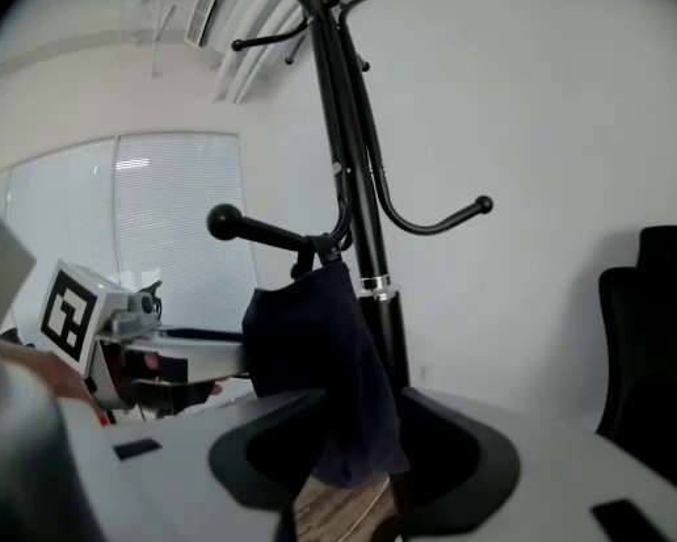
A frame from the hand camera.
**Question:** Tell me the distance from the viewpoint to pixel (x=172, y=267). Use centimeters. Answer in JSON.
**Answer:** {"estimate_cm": 133.7}

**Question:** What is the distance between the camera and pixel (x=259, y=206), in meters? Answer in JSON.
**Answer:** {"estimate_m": 1.695}

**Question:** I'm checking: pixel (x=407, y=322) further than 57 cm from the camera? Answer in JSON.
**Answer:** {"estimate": true}

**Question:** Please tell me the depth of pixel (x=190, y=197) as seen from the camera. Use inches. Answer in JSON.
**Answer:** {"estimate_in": 56.1}

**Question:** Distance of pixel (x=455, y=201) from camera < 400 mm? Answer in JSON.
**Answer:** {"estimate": false}

